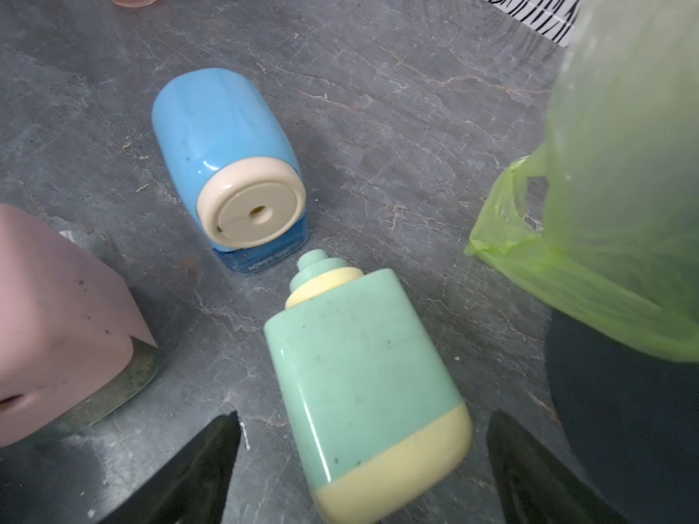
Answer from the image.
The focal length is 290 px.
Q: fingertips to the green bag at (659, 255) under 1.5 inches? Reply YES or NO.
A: NO
